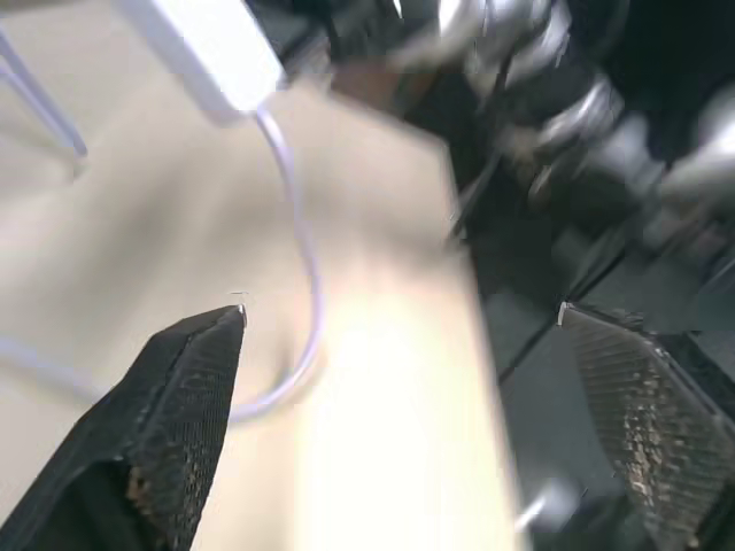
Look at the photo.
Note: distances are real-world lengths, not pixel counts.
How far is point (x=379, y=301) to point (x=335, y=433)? about 10.8cm
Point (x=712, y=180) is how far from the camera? about 28.2cm
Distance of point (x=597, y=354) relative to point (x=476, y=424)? about 19.2cm
